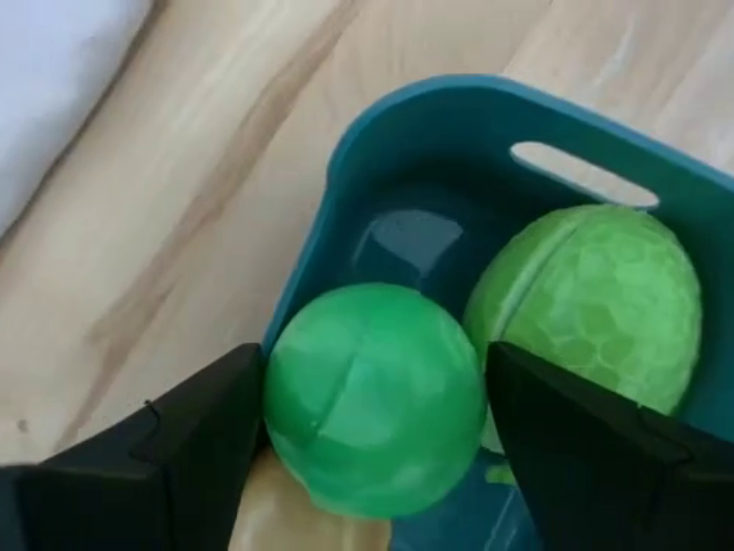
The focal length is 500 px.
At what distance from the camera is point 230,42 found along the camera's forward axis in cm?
13.6

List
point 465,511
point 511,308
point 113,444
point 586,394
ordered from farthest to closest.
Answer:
point 465,511, point 511,308, point 586,394, point 113,444

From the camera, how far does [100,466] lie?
0.054 m

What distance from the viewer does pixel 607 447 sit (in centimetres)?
6.9

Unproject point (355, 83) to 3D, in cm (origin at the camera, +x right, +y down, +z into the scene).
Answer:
(-0.4, -5.5, 14.1)

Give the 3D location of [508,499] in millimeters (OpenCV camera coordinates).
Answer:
(41, 66, 149)

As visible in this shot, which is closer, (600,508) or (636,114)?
(600,508)

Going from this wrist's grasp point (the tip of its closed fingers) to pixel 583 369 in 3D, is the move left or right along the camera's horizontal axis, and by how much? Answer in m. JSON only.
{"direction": "right", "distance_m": 0.041}

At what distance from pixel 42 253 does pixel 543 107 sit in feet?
0.430

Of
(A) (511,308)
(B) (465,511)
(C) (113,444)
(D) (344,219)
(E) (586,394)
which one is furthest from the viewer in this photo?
(B) (465,511)

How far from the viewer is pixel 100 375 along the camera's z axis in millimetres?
134

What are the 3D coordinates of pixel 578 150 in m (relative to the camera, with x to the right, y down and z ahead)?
(0.041, -0.024, 0.100)

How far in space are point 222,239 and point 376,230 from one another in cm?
4.4

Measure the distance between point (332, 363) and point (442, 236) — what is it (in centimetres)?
6.8

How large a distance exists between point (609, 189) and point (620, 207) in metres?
0.048

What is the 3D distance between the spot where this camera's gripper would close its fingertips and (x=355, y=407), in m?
0.029

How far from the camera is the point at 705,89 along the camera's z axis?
156 mm

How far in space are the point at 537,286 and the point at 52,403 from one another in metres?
0.132

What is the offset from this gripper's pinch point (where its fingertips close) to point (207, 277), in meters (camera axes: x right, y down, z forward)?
(-0.046, -0.018, 0.027)

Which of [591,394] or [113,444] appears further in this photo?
[591,394]

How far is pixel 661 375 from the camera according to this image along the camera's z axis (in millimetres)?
101

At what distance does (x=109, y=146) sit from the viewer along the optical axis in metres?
0.132

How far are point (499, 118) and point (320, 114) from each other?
59 mm

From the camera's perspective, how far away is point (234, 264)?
138mm

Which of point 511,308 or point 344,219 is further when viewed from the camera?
point 344,219

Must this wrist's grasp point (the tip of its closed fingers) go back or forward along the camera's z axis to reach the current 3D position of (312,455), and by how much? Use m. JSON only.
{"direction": "back", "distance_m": 0.028}

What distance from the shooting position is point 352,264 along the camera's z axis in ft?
0.455
